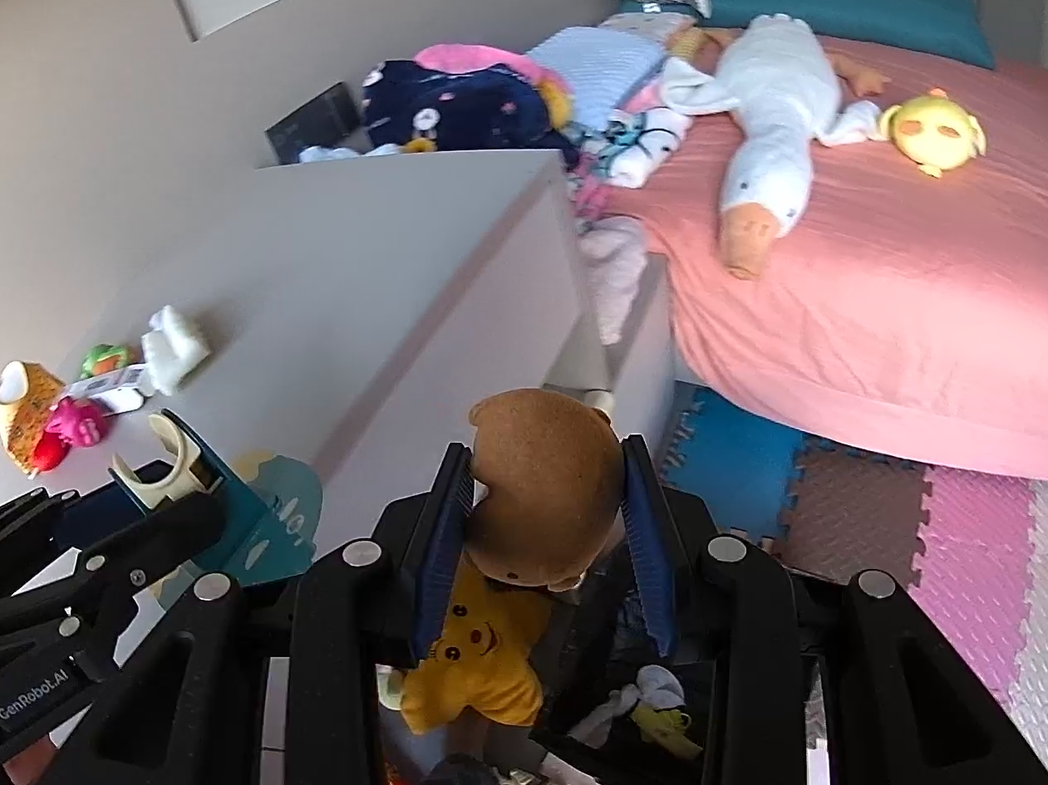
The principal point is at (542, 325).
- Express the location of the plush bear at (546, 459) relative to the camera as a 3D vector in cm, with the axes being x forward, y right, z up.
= (10.1, 0.0, -2.6)
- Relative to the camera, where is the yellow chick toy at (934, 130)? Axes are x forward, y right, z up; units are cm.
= (67.9, 71.7, 36.8)
